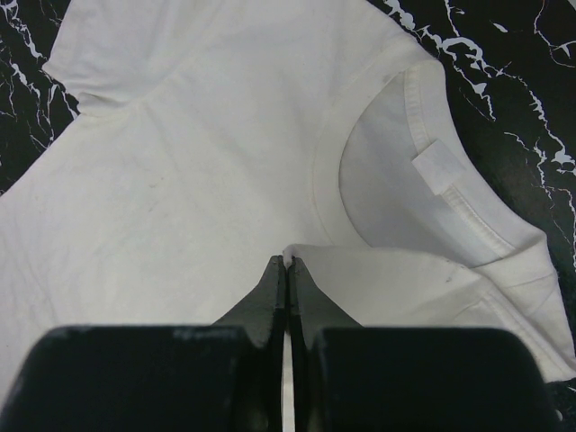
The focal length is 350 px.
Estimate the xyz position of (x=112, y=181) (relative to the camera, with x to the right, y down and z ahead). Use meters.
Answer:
(-0.181, -0.039, 0.355)

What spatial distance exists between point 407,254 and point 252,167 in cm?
14.5

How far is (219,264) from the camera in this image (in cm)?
32.5

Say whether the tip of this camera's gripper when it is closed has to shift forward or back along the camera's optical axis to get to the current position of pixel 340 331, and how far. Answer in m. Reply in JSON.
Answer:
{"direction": "back", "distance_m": 0.115}

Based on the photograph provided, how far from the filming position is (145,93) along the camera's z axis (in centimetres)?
33.0

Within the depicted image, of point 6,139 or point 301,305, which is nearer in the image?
point 301,305

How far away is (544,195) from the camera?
0.776 ft

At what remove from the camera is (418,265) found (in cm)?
25.9

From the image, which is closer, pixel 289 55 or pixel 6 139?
pixel 289 55

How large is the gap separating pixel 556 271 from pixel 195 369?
0.28 metres

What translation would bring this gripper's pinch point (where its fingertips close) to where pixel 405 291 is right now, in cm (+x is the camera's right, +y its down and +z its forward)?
(8.7, 3.4, 11.4)

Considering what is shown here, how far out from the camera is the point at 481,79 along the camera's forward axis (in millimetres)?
241

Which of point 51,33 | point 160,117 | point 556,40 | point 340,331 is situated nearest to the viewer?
point 340,331

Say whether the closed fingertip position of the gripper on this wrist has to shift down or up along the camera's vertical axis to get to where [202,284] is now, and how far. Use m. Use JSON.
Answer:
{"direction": "down", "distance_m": 0.042}

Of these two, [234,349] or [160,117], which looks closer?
[234,349]

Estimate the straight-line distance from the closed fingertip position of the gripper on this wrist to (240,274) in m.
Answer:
0.18

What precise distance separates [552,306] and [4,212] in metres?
0.56

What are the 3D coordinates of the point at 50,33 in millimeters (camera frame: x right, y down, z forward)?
(-249, -193, 361)

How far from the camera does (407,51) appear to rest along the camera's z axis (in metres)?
0.25

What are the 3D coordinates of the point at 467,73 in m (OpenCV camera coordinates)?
(0.122, -0.102, 0.243)

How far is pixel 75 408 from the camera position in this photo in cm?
3.0

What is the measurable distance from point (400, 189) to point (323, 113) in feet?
0.28

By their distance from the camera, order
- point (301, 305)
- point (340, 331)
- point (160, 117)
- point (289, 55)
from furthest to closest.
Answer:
point (160, 117), point (289, 55), point (301, 305), point (340, 331)

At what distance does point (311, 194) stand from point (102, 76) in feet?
0.80

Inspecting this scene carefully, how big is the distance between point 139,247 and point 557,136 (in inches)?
14.19

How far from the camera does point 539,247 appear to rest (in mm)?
237

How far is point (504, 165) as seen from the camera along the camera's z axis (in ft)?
0.79
